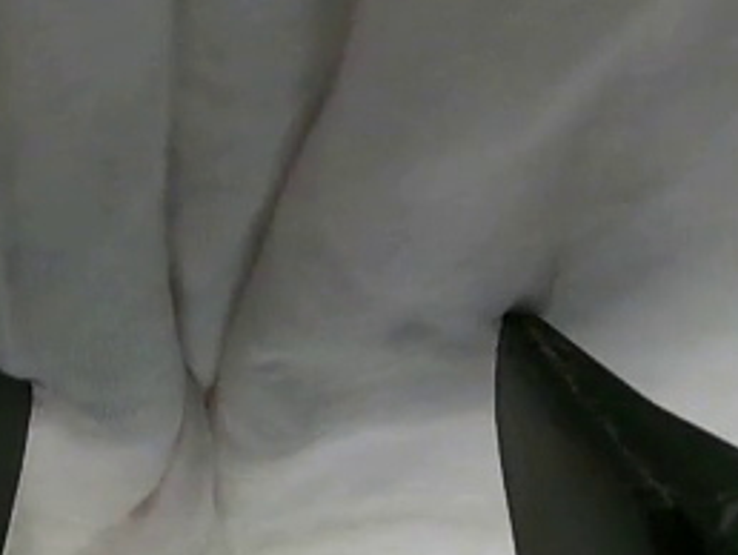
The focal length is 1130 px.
[request] Please verify whether the lens is less than 5 cm from the spot at pixel <685, 444>.
[reply] No
[request] Which is farther from the spot the photo was taken from, the spot at pixel <450, 444> or the spot at pixel <233, 184>?
[reply] The spot at pixel <450, 444>
[request] Okay, how far behind the spot at pixel <155, 61> does the spot at pixel <1, 287> sit? Answer in cm.
[reply] Approximately 2.6 cm
[request] What's the 3D distance the spot at pixel <233, 184> to the spot at pixel <685, 444>? Answer in cm.
[reply] Approximately 5.1 cm
